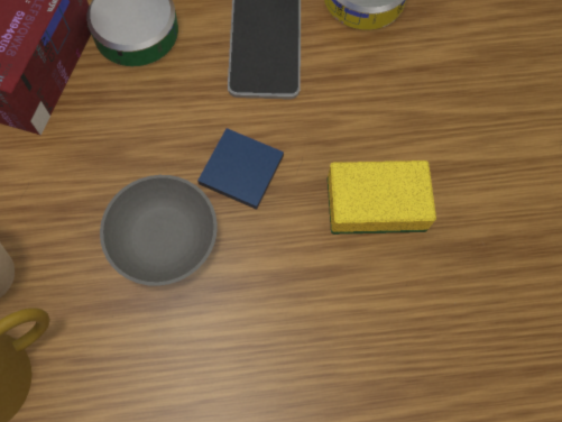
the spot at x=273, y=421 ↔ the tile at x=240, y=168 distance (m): 0.218
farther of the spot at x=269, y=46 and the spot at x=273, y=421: spot at x=269, y=46
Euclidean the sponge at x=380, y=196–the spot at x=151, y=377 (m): 0.242
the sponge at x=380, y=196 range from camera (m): 0.543
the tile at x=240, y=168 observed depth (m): 0.574
